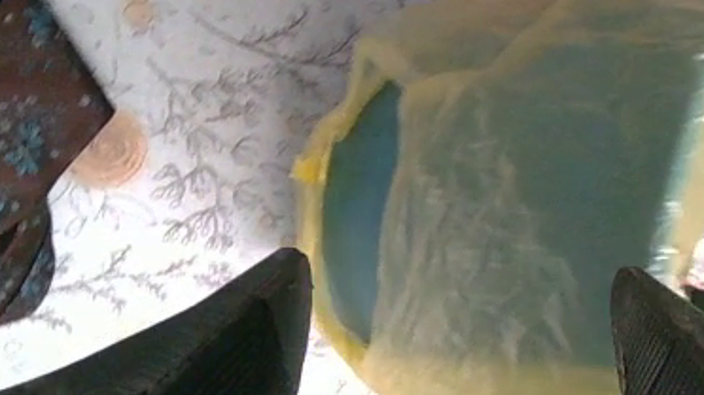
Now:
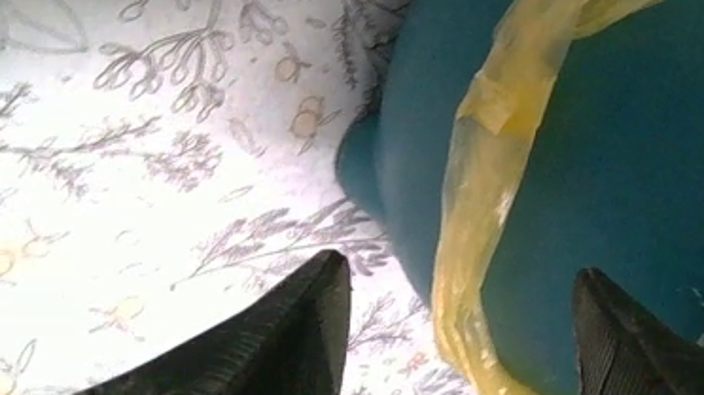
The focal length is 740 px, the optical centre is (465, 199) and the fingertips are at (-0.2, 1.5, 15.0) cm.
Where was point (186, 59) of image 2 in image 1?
[207, 222]
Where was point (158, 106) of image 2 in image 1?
[197, 248]
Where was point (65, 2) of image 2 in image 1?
[143, 204]
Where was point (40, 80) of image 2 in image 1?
[136, 241]
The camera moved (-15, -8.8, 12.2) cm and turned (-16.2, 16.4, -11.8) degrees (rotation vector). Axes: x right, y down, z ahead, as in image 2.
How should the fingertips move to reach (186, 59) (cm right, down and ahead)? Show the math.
Match in image 1: (207, 222)
Lens distortion: small
With the camera's turn undone = (207, 222) rotated by (16.2, -16.4, 11.8) degrees = (-60, -97)
Shift in x = -60 - 186 = -246 px
Pixels from centre = -60 - 465 = -525 px
Depth = (focal length * move right - pixels from centre * move ahead) / shift = (740 * (-15) - (-525) * 12.2) / (-246) = (-11100 - (-6405)) / (-246) = -4695 / (-246) = 19.1 cm
Right of the camera = (x - centre x) * depth / focal length = (186 - 465) * 19.1 / 740 = -7.2 cm
Down from the camera = (y - centre y) * depth / focal length = (59 - 199) * 19.1 / 740 = -3.6 cm
From the fingertips = (right, down, depth) - fingertips = (-7.2, -3.6, 19.1) - (-0.2, 1.5, 15.0) = (-7.0, -5.1, 4.1) cm
Between the fingers? no
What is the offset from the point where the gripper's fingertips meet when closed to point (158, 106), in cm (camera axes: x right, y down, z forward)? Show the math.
Match in image 1: (197, 248)
Lens distortion: small
With the camera's turn undone = (197, 248) rotated by (16.2, -16.4, 11.8) degrees = (-76, -68)
Shift in x = -76 - 158 = -234 px
Pixels from centre = -76 - 465 = -541 px
Depth = (focal length * move right - pixels from centre * move ahead) / shift = (740 * (-15) - (-541) * 12.2) / (-234) = (-11100 - (-6600.2)) / (-234) = -4499.8 / (-234) = 19.2 cm
Right of the camera = (x - centre x) * depth / focal length = (158 - 465) * 19.2 / 740 = -8.0 cm
Down from the camera = (y - centre y) * depth / focal length = (106 - 199) * 19.2 / 740 = -2.4 cm
From the fingertips = (right, down, depth) - fingertips = (-8.0, -2.4, 19.2) - (-0.2, 1.5, 15.0) = (-7.8, -3.9, 4.2) cm
Between the fingers? no
